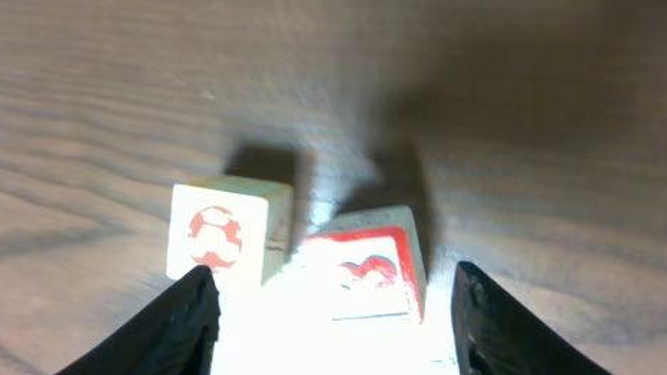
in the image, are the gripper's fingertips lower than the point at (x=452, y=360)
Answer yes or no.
no
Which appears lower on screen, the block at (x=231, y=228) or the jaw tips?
the jaw tips
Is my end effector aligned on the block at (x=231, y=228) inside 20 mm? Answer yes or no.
no
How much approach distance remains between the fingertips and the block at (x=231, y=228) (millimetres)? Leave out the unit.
45
